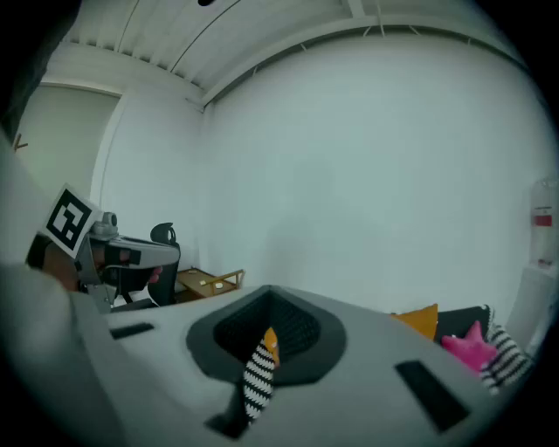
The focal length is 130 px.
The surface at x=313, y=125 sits 67.7 cm from the camera.
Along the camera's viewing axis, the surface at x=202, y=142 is 125.1 cm out.
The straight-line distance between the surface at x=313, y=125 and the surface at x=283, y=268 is 87.1 cm.
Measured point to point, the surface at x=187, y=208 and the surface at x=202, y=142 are 75.7 cm apart.
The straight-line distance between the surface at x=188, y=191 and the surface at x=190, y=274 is 78.5 cm.
